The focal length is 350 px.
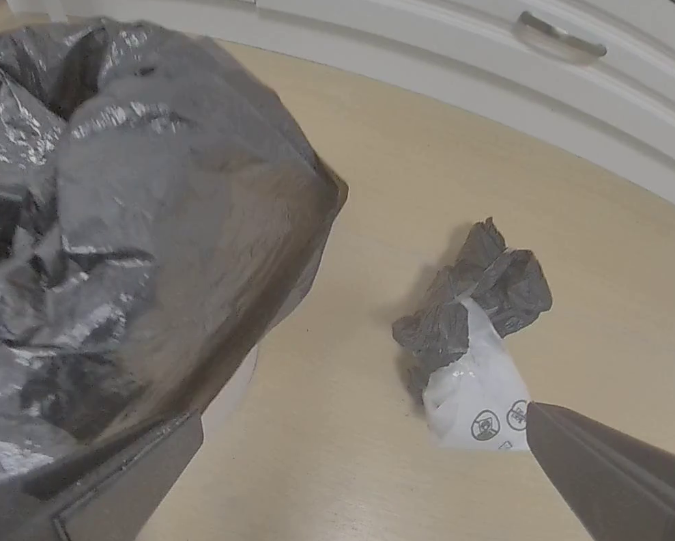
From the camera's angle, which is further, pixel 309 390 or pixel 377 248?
pixel 377 248

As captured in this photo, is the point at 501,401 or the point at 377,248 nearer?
the point at 501,401

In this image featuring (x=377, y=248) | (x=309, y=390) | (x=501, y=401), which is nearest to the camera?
(x=501, y=401)

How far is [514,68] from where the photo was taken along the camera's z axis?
14.54 inches

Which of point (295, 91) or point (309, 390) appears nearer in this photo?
point (309, 390)

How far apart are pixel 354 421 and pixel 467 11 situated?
45.4 centimetres

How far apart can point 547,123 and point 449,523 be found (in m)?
0.499

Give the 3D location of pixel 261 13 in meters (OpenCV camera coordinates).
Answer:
(-0.115, -0.371, 0.433)

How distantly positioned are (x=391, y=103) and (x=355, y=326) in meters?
0.321

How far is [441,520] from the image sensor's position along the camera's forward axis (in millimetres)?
267

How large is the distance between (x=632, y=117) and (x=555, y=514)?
47.2 cm

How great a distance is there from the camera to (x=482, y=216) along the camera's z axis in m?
0.396

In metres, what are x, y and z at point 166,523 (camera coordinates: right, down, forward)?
(-0.146, 0.217, 0.252)

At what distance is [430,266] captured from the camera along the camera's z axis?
14.37 inches

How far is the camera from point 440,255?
0.372 metres

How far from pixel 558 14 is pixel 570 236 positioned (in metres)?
0.267

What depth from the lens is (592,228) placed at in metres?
0.401

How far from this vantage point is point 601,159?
433 mm

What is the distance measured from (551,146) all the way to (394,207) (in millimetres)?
282

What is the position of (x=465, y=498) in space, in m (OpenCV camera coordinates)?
(0.110, 0.204, 0.275)

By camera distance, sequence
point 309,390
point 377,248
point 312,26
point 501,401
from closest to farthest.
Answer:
point 501,401
point 309,390
point 377,248
point 312,26

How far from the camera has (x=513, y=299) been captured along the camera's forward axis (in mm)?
273

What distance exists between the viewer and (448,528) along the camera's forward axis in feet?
0.868
